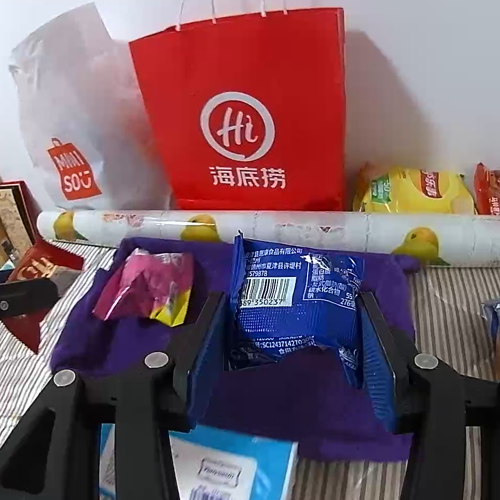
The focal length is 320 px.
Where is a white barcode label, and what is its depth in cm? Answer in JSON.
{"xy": [260, 292], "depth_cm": 10.9}
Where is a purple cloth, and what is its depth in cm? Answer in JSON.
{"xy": [301, 400], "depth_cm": 24.3}
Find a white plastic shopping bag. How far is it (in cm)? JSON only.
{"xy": [87, 137], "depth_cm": 33.5}
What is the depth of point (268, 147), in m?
0.342
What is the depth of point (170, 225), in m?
0.369
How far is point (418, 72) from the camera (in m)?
0.375
